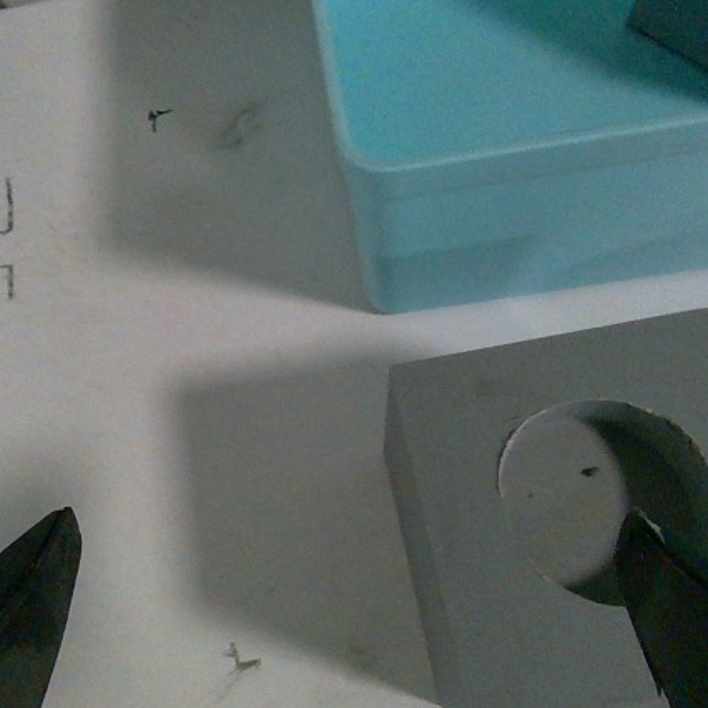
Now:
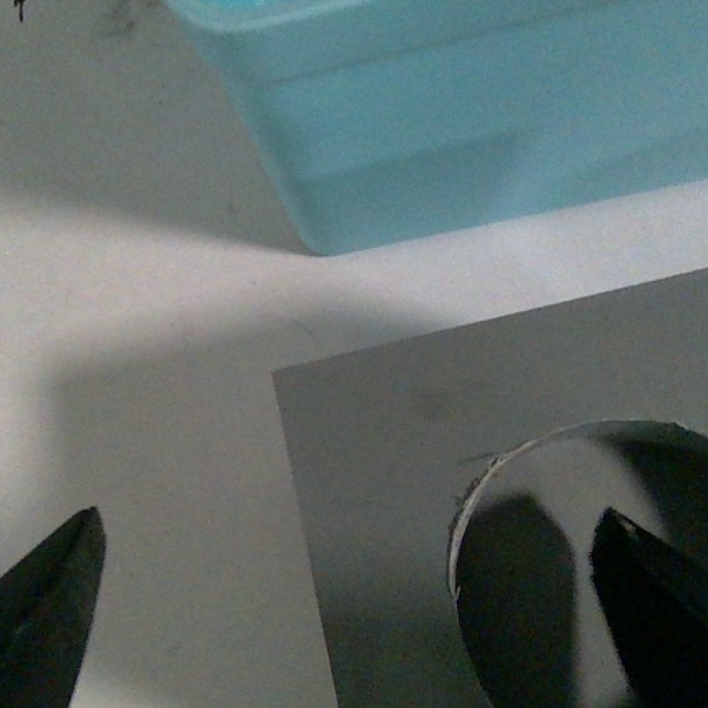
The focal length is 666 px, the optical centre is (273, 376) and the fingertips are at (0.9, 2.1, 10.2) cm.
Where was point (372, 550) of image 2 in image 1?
[451, 467]
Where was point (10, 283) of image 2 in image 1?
[143, 320]
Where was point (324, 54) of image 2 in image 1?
[426, 186]
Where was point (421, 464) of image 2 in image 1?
[480, 420]
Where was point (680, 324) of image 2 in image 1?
[633, 348]
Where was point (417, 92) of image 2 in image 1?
[474, 209]
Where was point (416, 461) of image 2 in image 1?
[476, 418]
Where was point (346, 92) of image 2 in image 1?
[430, 207]
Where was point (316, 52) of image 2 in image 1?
[421, 185]
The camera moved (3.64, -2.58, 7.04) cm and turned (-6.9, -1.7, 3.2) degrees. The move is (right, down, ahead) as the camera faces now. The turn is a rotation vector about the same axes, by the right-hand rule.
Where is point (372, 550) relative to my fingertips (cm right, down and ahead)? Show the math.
In image 1: (451, 467)
Lens distortion: small
Corrected for the turn = (451, 467) rotated by (6.9, 1.7, -3.2) degrees = (473, 376)
Disparity in y = 376 − 550 = -174 px
Pixels from centre = 376 − 376 = 0 px
Depth = (focal length × move down − pixels from centre × move ahead) / disparity = (666 × (-2.58) − 0 × 7.04) / (-174) = (-1718.28 − 0) / (-174) = -1718.28 / (-174) = 9.9 cm
Right of the camera = (x − centre x) × depth / focal length = (372 − 273) × 9.9 / 666 = 1.5 cm
Down from the camera = (y − centre y) × depth / focal length = (550 − 376) × 9.9 / 666 = 2.6 cm
Offset = (right, down, depth) − fingertips = (1.5, 2.6, 9.9) − (0.9, 2.1, 10.2) = (0.6, 0.5, -0.3) cm
Between the fingers? yes
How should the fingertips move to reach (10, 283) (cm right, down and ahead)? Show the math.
In image 1: (143, 320)
Lens distortion: small
Corrected for the turn = (143, 320) rotated by (6.9, 1.7, -3.2) degrees = (156, 246)
Disparity in x = 156 − 10 = 146 px
Pixels from centre = 156 − 273 = -117 px
Depth = (focal length × move right − pixels from centre × move ahead) / disparity = (666 × 3.64 − (-117) × 7.04) / 146 = (2424.24 − (-823.68)) / 146 = 3247.92 / 146 = 22.2 cm
Right of the camera = (x − centre x) × depth / focal length = (10 − 273) × 22.2 / 666 = -8.8 cm
Down from the camera = (y − centre y) × depth / focal length = (283 − 376) × 22.2 / 666 = -3.1 cm
Offset = (right, down, depth) − fingertips = (-8.8, -3.1, 22.2) − (0.9, 2.1, 10.2) = (-9.7, -5.2, 12.0) cm
Between the fingers? no
